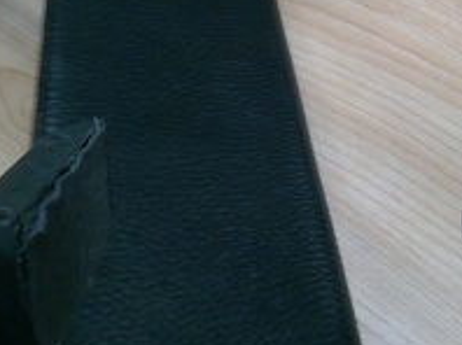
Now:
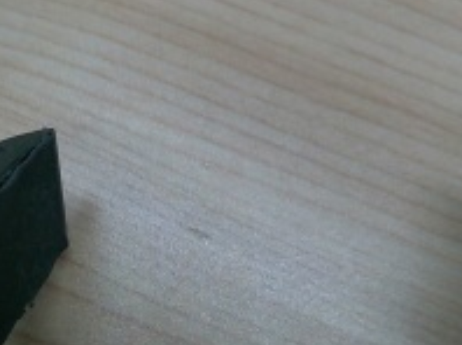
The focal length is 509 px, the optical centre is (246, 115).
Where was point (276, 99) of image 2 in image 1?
out of view
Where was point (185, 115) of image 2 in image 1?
[447, 237]
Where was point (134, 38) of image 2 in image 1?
[415, 175]
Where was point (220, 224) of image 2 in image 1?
out of view
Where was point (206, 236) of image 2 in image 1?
[458, 321]
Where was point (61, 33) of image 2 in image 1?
[369, 162]
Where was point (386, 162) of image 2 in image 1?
out of view
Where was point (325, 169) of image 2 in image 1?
out of view
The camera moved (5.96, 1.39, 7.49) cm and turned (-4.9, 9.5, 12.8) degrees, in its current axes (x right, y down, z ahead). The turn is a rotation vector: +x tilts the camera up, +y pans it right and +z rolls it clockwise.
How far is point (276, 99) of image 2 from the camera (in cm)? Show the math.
In image 1: out of view, so can't triangulate
Depth by eye ≈ 11.7 cm
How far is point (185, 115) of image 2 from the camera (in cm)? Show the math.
In image 1: (447, 237)
Lens distortion: small
With the camera's turn undone = (447, 237) rotated by (4.9, -9.5, -12.8) degrees = (369, 152)
Disparity in x = 369 - 185 = 184 px
Pixels from centre = 369 - 246 = 123 px
Depth = (focal length × move right - pixels from centre × move ahead) / disparity = (509 × 5.96 - 123 × 7.49) / 184 = (3033.64 - 921.27) / 184 = 2112.37 / 184 = 11.5 cm
